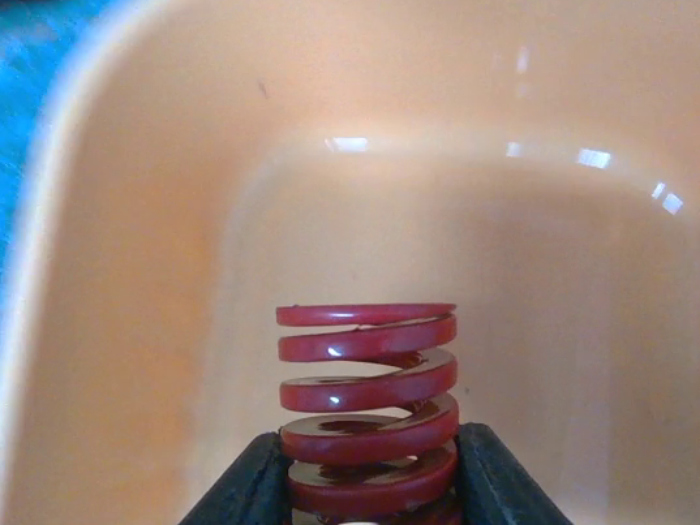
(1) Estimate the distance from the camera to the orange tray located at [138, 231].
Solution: 11.1 centimeters
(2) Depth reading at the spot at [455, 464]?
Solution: 8.0 centimeters
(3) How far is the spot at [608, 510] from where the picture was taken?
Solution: 12.9 centimeters
